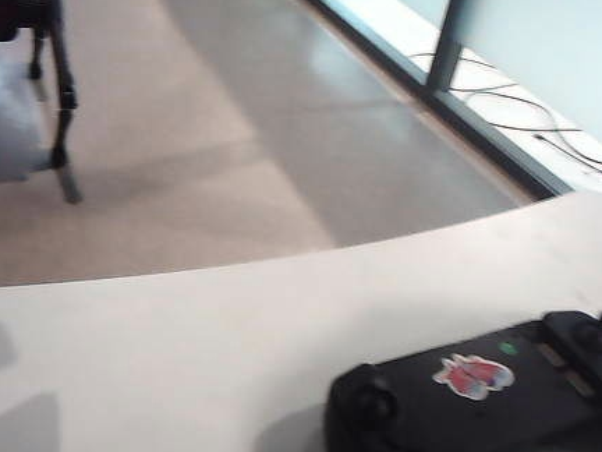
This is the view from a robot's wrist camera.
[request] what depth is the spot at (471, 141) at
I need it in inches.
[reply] Around 86.5 inches
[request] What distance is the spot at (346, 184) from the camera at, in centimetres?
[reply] Around 189.0 centimetres
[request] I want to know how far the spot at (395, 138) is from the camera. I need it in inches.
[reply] Around 85.0 inches
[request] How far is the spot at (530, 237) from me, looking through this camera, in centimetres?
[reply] Around 56.6 centimetres
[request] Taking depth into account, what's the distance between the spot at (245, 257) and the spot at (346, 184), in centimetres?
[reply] Around 47.1 centimetres
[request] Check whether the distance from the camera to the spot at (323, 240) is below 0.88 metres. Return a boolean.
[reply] False
